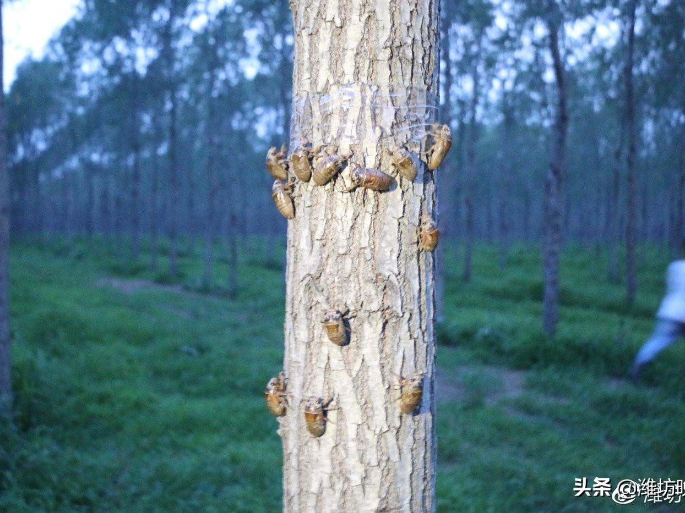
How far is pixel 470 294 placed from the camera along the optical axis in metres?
12.7

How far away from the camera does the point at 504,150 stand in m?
20.9

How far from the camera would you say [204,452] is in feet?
14.5

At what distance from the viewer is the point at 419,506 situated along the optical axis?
5.21 ft

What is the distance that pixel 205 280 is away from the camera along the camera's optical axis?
47.0 ft

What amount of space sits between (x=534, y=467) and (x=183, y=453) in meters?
2.46

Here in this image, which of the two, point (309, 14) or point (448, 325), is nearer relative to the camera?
point (309, 14)

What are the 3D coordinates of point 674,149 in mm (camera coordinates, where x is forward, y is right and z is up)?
(18519, 9878, 3197)

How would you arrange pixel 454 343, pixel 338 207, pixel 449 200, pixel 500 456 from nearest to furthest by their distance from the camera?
pixel 338 207 → pixel 500 456 → pixel 454 343 → pixel 449 200

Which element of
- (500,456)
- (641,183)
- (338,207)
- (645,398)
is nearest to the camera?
(338,207)

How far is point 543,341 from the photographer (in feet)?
24.6

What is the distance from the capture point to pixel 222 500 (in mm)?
3710

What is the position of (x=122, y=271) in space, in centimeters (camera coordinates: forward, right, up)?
(1657, -584, -39)

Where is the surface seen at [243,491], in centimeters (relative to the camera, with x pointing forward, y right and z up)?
(377, -60, -142)

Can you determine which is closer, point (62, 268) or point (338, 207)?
point (338, 207)

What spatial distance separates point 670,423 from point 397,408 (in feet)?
14.4

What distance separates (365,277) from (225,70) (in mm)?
15791

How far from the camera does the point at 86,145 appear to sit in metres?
28.6

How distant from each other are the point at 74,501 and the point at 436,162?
3251 millimetres

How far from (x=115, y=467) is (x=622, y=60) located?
14004 millimetres

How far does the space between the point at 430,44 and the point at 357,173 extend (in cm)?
43

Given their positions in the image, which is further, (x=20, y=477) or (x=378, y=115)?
(x=20, y=477)

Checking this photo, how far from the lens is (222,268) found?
18.7 m
